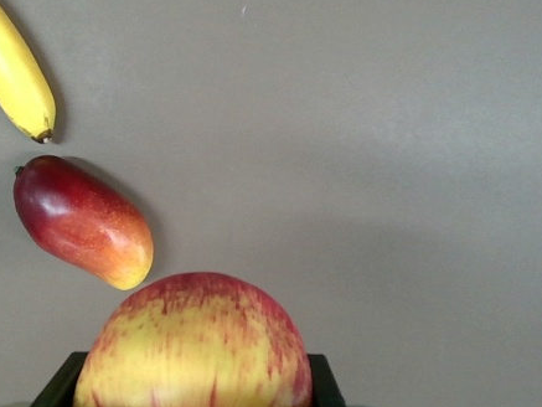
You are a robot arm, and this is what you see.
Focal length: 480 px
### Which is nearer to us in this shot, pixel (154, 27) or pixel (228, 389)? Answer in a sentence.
Between pixel (154, 27) and pixel (228, 389), the one that comes first in depth is pixel (228, 389).

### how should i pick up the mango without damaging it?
grip it gently around the middle

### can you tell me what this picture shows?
some fruit is on a plain grey surface, with one piece right by the dark gripper at the bottom edge.

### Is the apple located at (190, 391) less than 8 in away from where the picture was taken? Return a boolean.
true

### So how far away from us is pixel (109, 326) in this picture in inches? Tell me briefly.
The camera is separated from pixel (109, 326) by 5.2 in.

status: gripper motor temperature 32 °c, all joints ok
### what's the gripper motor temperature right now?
32 °c

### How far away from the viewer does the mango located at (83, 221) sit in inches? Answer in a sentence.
The camera depth at the mango located at (83, 221) is 13.0 in.

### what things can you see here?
a banana, a mango, an apple and gripper jaws

